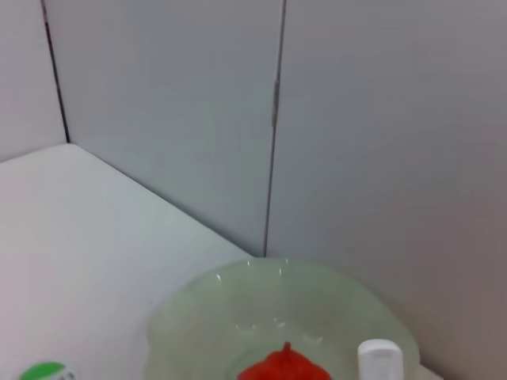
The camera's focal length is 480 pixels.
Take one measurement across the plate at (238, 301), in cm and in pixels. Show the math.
Real span: about 20.6 cm
Edges: (151, 319), (397, 319)
Span in the image = 397 - 151 = 246 px
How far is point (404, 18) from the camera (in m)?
0.338
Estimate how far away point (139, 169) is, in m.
0.664
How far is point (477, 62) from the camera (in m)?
0.317
